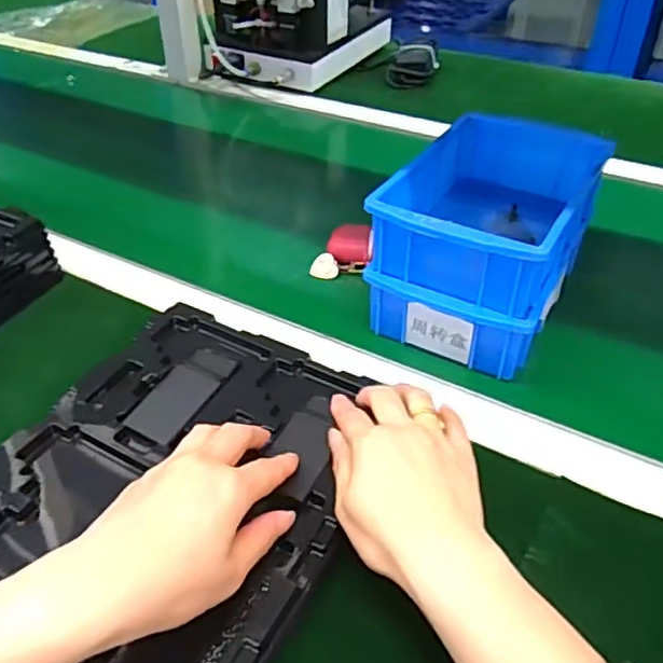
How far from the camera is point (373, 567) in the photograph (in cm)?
33.6

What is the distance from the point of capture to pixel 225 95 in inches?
37.65

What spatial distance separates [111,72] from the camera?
1005 millimetres

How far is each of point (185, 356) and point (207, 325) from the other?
3.9cm

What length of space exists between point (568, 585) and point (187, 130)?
90.8 centimetres

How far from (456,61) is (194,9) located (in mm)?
407

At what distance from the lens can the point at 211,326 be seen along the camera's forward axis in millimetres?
508

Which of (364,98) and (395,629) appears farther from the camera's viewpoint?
(364,98)

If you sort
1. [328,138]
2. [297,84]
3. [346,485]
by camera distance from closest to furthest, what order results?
[346,485] < [297,84] < [328,138]

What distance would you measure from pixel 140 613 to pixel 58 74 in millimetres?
931

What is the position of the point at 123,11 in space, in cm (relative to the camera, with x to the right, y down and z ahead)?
(-43.8, -67.5, 132.9)

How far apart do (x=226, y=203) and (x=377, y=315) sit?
63.5 centimetres

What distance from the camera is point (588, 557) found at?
388 millimetres

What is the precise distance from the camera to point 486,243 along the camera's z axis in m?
0.436

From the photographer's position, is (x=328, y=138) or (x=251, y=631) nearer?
(x=251, y=631)

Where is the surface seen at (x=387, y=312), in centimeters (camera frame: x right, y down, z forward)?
(4.4, -1.6, 51.8)

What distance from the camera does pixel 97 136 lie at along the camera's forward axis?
3.396 ft

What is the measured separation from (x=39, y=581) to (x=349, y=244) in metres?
0.406

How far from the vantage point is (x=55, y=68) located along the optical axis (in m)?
0.965

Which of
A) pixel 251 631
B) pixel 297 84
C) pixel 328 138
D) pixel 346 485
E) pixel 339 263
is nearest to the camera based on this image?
pixel 251 631

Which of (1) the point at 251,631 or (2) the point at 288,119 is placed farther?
(2) the point at 288,119

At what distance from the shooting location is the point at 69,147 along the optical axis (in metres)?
1.022

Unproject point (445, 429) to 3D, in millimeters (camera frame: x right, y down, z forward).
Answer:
(68, 58, 394)
